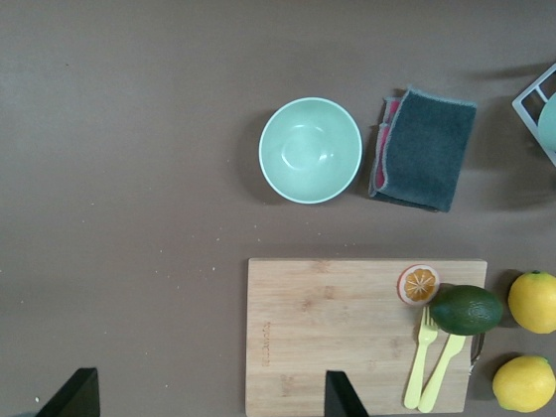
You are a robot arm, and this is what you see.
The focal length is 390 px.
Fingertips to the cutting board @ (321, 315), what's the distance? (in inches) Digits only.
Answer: 15.2
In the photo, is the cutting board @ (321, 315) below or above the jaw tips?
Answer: above
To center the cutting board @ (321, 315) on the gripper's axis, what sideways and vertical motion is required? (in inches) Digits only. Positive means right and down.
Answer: [4.9, 3.4]
